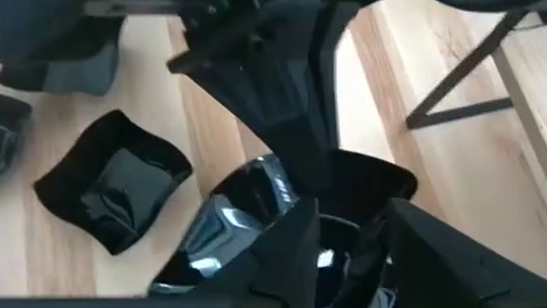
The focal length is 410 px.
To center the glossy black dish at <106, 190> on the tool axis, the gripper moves 6.8 inches to the left and 3.5 inches down.
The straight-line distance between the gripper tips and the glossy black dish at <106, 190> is 10.6 inches.
